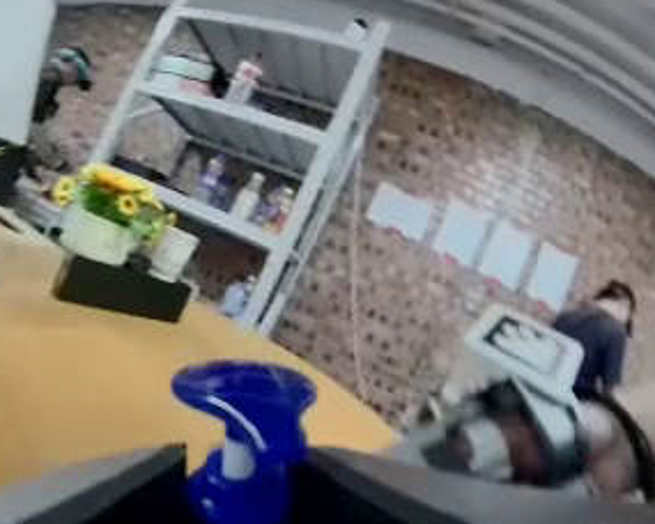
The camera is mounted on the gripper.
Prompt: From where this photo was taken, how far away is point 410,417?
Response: 67.0 in

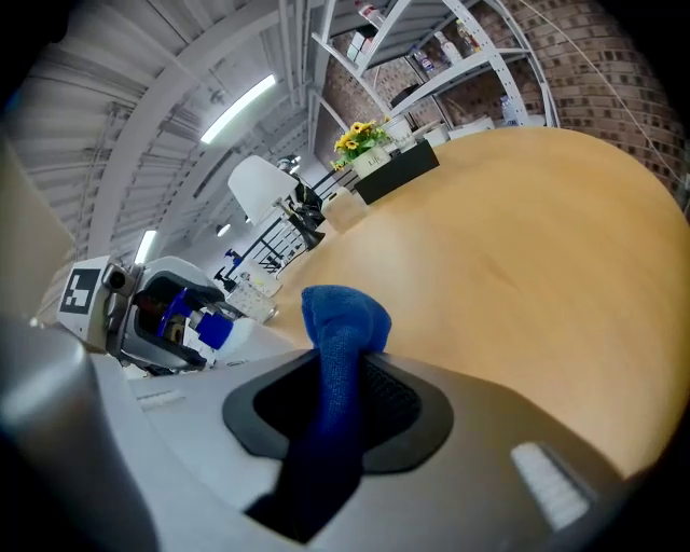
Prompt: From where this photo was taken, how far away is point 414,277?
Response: 7.3 in

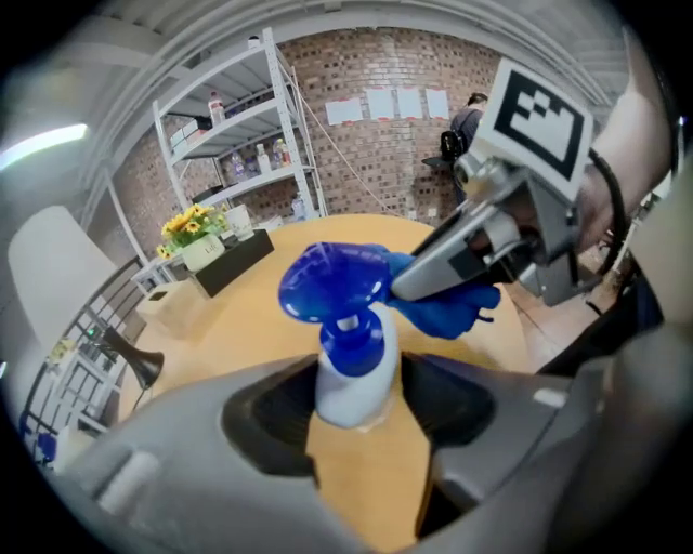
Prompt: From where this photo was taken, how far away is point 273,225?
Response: 44.0 in

